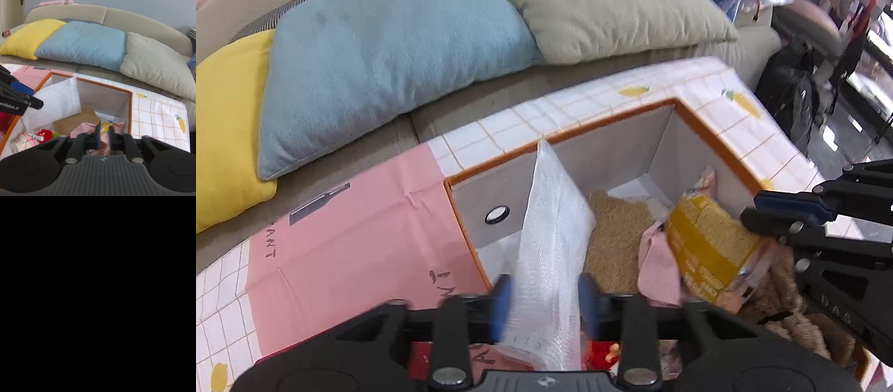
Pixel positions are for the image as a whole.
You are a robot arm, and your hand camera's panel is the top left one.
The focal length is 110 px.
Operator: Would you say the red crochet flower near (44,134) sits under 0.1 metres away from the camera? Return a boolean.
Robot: False
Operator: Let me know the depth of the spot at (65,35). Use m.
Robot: 0.49 metres.
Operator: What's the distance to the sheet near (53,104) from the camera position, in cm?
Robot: 23 centimetres.
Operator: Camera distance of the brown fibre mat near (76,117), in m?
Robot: 0.27 metres.
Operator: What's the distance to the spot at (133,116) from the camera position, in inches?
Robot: 14 inches.
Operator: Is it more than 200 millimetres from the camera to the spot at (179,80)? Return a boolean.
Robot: True
